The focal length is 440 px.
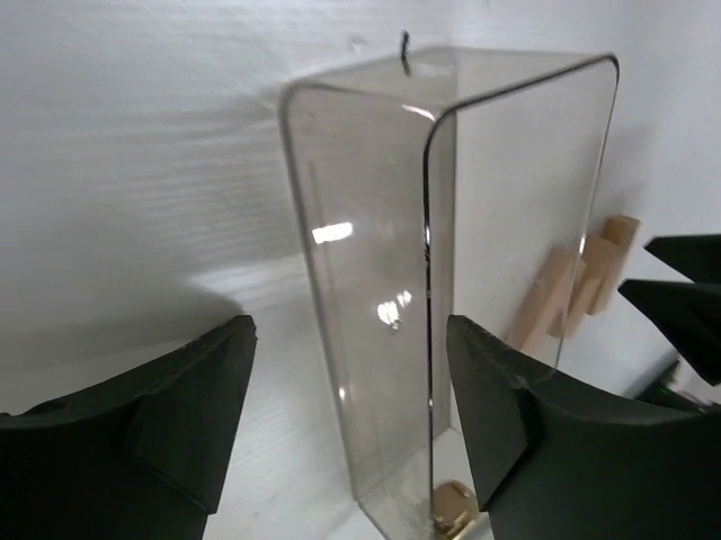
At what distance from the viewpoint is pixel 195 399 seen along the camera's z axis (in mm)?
103

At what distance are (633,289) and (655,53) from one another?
0.476ft

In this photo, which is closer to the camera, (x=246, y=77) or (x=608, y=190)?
(x=246, y=77)

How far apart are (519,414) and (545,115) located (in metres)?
0.176

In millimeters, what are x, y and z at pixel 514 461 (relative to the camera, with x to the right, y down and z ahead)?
(28, 35, 83)

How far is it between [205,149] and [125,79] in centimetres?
2.4

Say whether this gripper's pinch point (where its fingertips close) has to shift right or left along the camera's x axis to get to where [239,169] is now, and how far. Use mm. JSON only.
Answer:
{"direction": "left", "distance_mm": 30}

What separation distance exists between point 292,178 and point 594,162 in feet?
0.679

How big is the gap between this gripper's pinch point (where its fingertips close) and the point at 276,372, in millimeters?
39

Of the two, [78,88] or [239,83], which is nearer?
[78,88]

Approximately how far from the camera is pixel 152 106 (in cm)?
10.5

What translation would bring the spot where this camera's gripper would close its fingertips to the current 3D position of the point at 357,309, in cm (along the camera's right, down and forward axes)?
(0.3, -0.2, 3.3)

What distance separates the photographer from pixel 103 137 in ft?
0.333

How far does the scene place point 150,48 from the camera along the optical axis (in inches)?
3.94

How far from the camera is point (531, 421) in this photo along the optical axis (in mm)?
74

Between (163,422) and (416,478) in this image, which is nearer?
(163,422)

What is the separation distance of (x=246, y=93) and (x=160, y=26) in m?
0.025

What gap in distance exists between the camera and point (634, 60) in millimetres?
243

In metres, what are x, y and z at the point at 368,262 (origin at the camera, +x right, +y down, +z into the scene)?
(0.002, -0.005, 0.175)

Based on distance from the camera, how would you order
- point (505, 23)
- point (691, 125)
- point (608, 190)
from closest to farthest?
1. point (505, 23)
2. point (608, 190)
3. point (691, 125)

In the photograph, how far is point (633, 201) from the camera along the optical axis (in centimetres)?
32.7

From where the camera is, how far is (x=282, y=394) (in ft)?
0.572

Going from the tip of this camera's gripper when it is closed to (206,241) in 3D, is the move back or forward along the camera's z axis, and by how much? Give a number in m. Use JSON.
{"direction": "back", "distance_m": 0.021}

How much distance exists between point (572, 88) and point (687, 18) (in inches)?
4.68

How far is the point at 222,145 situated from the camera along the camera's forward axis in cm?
11.9

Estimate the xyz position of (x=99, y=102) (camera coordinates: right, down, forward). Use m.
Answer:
(-0.060, -0.039, 0.098)

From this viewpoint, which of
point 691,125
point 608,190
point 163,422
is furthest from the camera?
point 691,125
